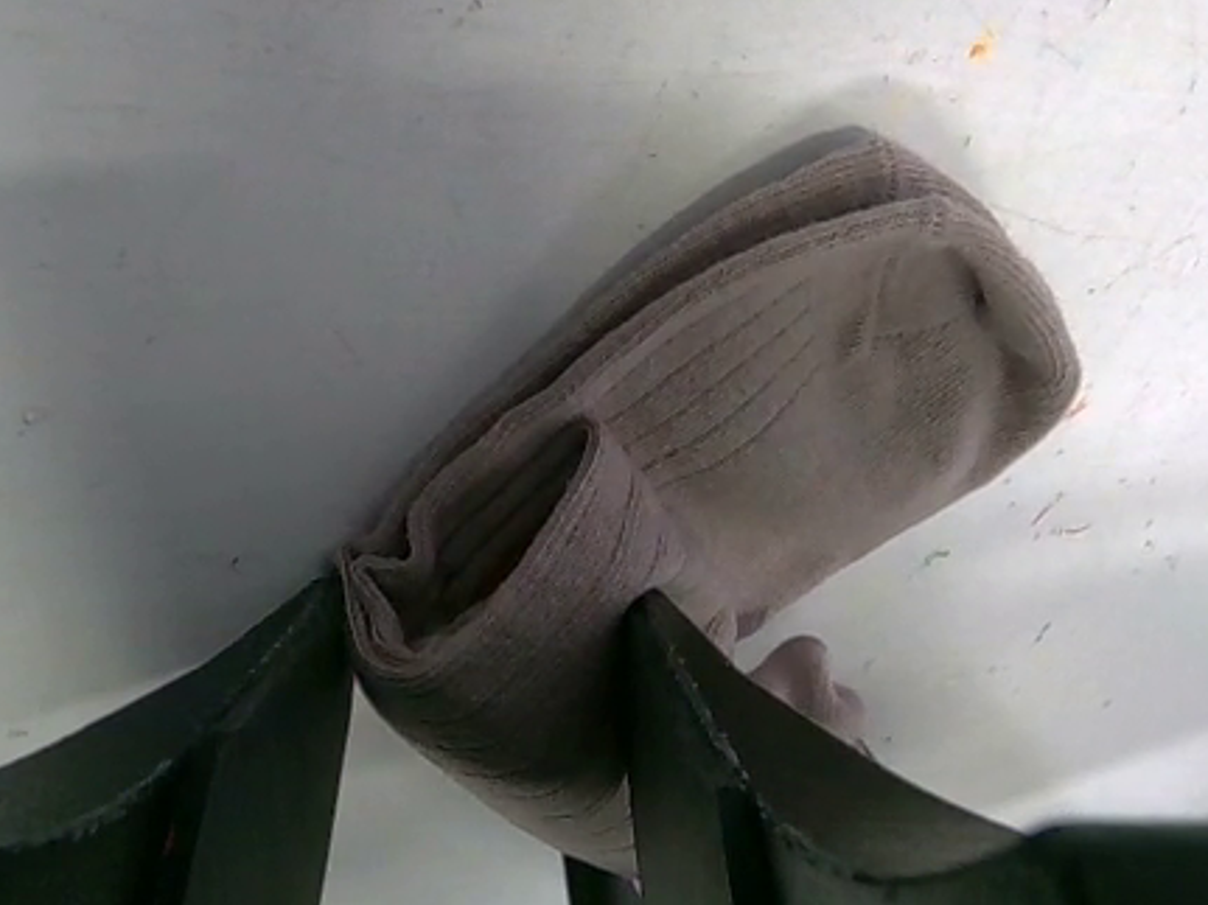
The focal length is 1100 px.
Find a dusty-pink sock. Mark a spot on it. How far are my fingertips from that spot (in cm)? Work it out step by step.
Where the fingertips would meet: pixel (484, 605), depth ≈ 14.9 cm
Dusty-pink sock: pixel (755, 438), depth ≈ 15.4 cm
Forward = object depth − fingertip depth = 15.4 − 14.9 = 0.5 cm
Right of the fingertips ≈ 3.8 cm
Down from the fingertips ≈ -2.3 cm
Straight-line distance = √(forward² + right² + down²) = √(0.5² + 3.8² + (-2.3)²) = 4.5 cm
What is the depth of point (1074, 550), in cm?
24.9
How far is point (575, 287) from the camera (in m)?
0.138
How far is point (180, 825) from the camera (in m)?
0.077
